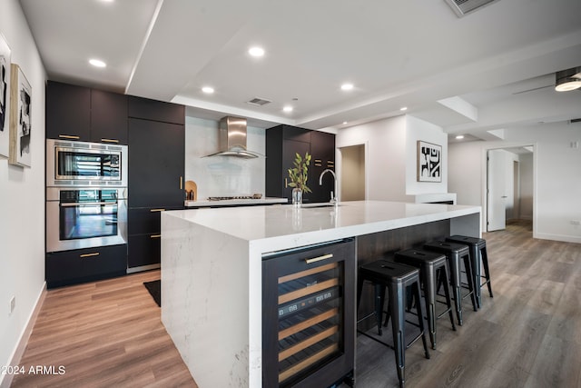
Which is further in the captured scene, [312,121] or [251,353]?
[312,121]

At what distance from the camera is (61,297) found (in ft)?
9.39

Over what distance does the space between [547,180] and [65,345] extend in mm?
8298

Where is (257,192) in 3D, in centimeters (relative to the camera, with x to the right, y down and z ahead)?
(-68, -4, 562)

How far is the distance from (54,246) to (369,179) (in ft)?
16.4

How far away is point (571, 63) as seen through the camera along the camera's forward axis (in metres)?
2.71

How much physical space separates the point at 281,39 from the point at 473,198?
6914 mm

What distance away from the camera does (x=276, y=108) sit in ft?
15.7

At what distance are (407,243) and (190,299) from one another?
6.25 feet

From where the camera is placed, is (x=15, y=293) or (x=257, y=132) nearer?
(x=15, y=293)

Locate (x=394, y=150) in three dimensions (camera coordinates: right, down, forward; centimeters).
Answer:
(195, -82, 512)

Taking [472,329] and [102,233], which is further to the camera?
[102,233]

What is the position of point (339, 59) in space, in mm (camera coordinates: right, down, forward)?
(544, -1477, 2996)

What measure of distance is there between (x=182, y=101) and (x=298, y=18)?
8.24 feet

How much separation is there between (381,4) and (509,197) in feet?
31.9

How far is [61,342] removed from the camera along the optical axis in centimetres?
203

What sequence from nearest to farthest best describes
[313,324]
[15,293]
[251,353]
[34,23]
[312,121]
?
[251,353] → [313,324] → [15,293] → [34,23] → [312,121]

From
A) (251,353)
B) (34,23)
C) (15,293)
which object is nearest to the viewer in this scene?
(251,353)

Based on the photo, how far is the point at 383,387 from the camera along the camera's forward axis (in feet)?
5.08

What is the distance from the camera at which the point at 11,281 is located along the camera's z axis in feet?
5.82

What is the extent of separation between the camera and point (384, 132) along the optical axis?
5266 millimetres

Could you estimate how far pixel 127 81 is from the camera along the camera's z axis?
11.4 ft

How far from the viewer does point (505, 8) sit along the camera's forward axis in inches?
84.2
